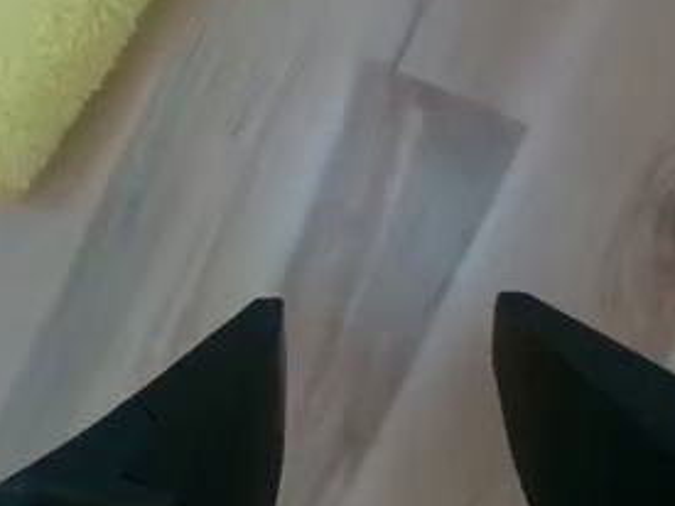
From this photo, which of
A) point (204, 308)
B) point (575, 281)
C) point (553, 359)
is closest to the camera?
point (553, 359)

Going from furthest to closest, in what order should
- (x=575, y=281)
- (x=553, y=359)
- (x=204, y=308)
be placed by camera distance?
1. (x=204, y=308)
2. (x=575, y=281)
3. (x=553, y=359)

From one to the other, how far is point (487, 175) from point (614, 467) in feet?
0.33

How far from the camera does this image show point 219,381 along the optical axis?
0.08 m

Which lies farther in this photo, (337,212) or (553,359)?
(337,212)

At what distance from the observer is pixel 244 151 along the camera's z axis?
185mm

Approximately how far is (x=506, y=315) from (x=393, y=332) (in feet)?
0.24

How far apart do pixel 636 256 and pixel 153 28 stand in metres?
0.13

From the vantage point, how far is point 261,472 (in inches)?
3.41

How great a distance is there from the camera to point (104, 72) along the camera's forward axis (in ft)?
0.64

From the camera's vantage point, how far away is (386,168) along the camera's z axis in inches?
6.84

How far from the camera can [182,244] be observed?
0.619 feet

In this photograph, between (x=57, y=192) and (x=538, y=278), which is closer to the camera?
(x=538, y=278)

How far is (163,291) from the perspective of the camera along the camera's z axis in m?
0.19

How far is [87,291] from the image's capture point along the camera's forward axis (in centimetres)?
19.6

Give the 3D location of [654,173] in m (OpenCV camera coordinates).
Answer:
(0.062, -0.016, 0.157)

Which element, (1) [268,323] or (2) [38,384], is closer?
(1) [268,323]

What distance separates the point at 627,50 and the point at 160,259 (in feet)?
0.37

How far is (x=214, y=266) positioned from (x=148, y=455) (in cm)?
12.3

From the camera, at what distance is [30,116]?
19.7 centimetres

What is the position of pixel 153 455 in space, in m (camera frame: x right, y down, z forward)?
(-0.015, 0.016, 0.064)

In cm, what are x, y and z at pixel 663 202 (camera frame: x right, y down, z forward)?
(6.3, -1.0, 15.6)

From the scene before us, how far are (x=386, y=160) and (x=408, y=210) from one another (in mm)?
12
